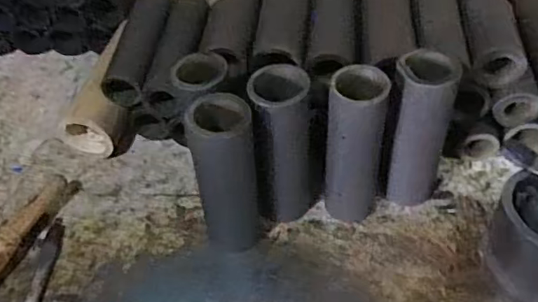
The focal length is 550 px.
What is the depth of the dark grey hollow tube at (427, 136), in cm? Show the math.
Edge pixels: (430, 49), (418, 203)
Real size ≈ 15.9 cm
Size in pixels = √((430 − 418)² + (203 − 49)²) = 154 px
Depth = focal length × real size ÷ size in pixels = 550 × 15.9 ÷ 154 = 56.8 cm
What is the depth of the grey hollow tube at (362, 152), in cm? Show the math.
Edge pixels: (363, 65), (342, 220)
Real size ≈ 15.7 cm
Size in pixels = √((363 − 342)² + (220 − 65)²) = 156 px
Depth = focal length × real size ÷ size in pixels = 550 × 15.7 ÷ 156 = 55.4 cm
